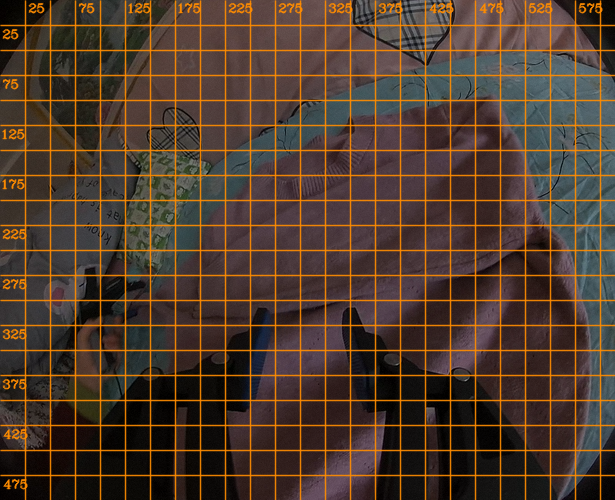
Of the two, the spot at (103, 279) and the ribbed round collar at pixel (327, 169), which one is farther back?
The spot at (103, 279).

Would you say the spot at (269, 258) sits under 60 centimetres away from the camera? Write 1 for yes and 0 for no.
1

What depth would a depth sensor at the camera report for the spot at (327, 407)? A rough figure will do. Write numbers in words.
Fifteen centimetres.

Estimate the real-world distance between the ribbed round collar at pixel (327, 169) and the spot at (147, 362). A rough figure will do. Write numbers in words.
Forty-four centimetres.

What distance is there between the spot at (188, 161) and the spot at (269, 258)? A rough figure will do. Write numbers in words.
Forty-four centimetres.

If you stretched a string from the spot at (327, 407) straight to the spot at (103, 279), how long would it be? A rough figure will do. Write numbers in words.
Seventy centimetres.

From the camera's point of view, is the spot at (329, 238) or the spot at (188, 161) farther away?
The spot at (188, 161).

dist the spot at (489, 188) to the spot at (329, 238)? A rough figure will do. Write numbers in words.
Sixteen centimetres.

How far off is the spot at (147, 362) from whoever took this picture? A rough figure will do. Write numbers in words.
Thirty-three centimetres.

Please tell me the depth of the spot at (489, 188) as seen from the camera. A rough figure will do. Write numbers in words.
Fourteen centimetres.

